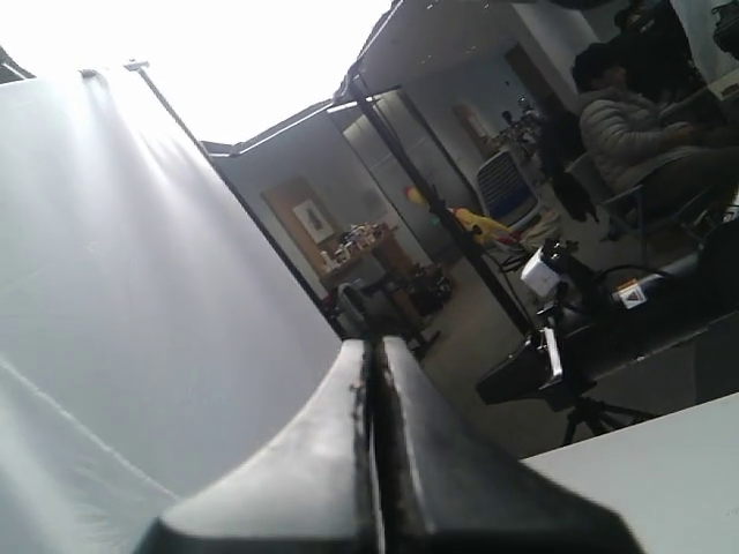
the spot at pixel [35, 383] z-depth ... 0.699 m.
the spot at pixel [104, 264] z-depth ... 0.829 m.
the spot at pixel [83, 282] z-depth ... 0.796 m.
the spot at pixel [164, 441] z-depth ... 0.771 m.
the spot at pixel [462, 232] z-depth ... 1.454 m.
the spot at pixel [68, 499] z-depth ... 0.674 m.
